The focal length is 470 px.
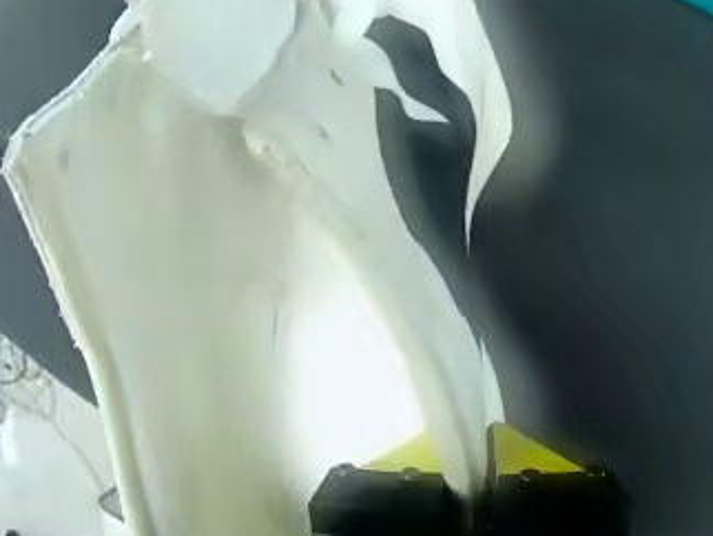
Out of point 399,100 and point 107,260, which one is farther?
point 399,100

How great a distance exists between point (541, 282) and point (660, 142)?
0.113 m

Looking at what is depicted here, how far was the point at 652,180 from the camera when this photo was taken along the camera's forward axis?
0.744 ft

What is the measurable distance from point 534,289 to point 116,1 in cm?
39.6

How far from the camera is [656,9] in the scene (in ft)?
0.734

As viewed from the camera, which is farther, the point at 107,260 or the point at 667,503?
the point at 667,503

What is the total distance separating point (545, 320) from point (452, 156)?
10.4 cm

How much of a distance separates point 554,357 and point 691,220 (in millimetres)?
118

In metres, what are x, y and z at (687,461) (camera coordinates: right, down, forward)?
(0.197, 0.127, 0.219)

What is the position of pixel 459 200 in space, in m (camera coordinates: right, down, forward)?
(0.055, -0.037, 0.248)

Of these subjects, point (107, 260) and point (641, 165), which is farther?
point (641, 165)

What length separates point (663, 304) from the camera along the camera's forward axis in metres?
0.225

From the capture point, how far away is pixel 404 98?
0.246 meters

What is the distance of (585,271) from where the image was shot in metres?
0.236

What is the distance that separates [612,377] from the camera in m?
0.232

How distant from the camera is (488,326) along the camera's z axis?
0.811 ft

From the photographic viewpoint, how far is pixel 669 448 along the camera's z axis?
22.2 centimetres

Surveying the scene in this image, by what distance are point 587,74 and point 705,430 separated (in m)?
0.236

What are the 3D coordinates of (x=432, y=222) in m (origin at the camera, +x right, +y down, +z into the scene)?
(0.041, -0.025, 0.251)

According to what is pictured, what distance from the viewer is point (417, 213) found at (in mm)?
252

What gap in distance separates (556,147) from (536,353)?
11.7cm
